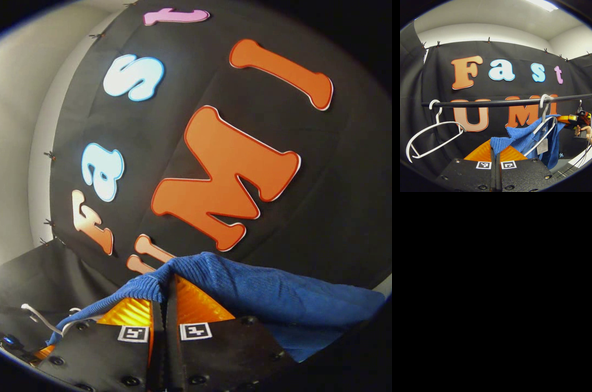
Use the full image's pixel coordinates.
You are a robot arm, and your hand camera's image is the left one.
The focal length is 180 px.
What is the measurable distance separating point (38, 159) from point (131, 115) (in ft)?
4.739

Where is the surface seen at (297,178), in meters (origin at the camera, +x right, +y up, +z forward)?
(0.273, 0.053, 0.407)

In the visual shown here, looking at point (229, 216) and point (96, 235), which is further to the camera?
point (96, 235)

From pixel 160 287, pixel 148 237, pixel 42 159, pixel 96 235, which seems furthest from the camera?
pixel 42 159

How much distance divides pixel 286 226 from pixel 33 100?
2.039 m

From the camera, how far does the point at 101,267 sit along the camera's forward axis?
2.616 feet

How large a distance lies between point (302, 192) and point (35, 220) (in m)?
2.360

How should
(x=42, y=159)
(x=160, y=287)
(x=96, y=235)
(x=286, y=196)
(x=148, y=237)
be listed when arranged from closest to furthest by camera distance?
(x=160, y=287)
(x=286, y=196)
(x=148, y=237)
(x=96, y=235)
(x=42, y=159)

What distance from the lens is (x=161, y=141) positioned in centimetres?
47.3

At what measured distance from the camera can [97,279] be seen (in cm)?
81.2

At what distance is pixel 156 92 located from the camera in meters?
0.425

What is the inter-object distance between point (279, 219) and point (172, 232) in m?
0.341

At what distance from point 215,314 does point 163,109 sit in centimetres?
51.4

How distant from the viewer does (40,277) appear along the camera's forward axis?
0.567 metres

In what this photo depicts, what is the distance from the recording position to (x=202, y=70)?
0.367 meters

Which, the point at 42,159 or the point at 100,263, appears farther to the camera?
the point at 42,159

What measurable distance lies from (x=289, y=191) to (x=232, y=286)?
38.8cm

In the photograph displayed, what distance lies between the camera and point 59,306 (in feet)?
1.656

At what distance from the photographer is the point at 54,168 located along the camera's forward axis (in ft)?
2.257

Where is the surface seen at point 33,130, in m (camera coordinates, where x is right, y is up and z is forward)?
(-1.530, 0.779, 1.051)

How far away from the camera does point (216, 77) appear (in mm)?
368

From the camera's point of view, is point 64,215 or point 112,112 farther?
point 64,215

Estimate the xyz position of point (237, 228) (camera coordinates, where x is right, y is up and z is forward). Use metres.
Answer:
(0.126, -0.105, 0.496)
